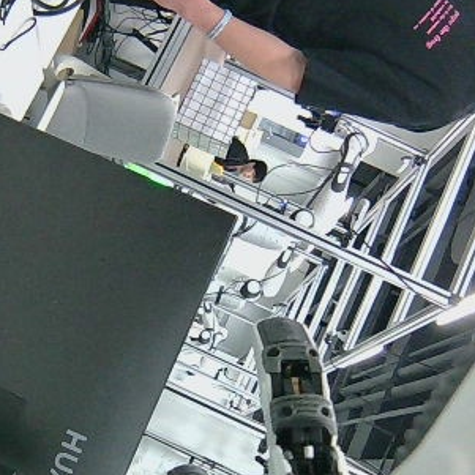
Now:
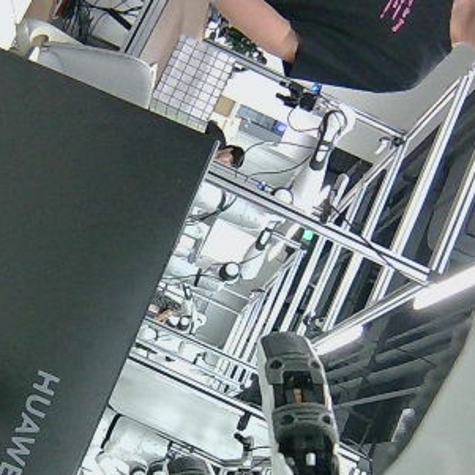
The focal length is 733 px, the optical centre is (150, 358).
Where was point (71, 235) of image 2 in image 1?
[98, 304]
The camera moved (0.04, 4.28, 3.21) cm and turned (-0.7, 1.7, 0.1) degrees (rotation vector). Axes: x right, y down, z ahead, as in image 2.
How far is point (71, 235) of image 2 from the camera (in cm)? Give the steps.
Match in image 1: (98, 304)
Lens distortion: small
Without the rotation = (98, 304) rotated by (0.7, -1.7, -0.1) degrees = (76, 295)
Parallax in y = 295 - 235 = 60 px
Pixels from centre = 295 - 358 = -63 px
Depth = (focal length * move down - pixels from centre * move ahead) / parallax = (733 * 4.28 - (-63) * 3.21) / 60 = (3137.24 - (-202.23)) / 60 = 3339.47 / 60 = 55.7 cm
